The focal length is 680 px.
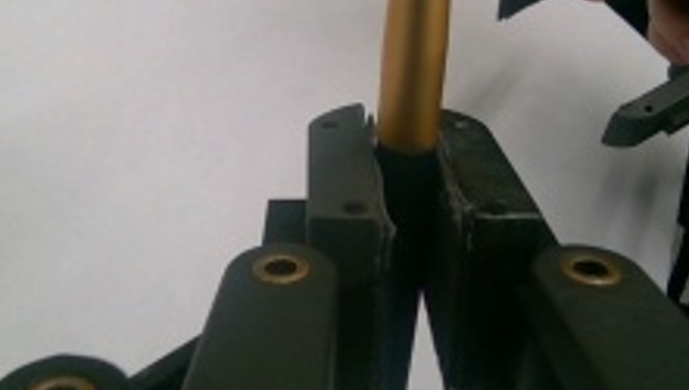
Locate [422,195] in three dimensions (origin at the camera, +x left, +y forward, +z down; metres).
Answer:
(-0.011, 0.097, 0.000)

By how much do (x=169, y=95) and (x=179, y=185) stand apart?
0.040 metres

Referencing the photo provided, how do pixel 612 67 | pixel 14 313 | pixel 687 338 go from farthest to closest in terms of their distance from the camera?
pixel 612 67 > pixel 14 313 > pixel 687 338

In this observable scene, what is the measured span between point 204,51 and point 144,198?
7.8 centimetres

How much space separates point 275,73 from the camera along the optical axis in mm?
285

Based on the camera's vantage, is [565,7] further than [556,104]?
Yes

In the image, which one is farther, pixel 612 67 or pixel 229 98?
pixel 612 67

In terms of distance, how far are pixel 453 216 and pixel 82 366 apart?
45mm

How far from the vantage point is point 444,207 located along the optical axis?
8.9cm

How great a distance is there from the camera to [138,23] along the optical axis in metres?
0.258

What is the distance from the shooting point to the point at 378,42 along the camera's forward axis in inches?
13.24

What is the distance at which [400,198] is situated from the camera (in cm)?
9.7

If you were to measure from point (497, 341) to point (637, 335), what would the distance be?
22 mm

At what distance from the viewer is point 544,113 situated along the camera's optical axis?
0.381m

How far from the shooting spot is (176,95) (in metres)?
0.249

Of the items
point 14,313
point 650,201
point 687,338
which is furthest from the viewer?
point 650,201

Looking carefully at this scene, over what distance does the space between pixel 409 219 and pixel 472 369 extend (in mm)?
23

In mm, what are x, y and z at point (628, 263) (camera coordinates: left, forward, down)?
(-31, 76, 8)

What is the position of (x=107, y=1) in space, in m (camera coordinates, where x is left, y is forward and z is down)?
(0.092, 0.255, -0.075)

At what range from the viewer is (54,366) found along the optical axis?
6.2cm

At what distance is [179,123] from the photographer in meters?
0.242

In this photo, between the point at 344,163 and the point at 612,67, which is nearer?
the point at 344,163
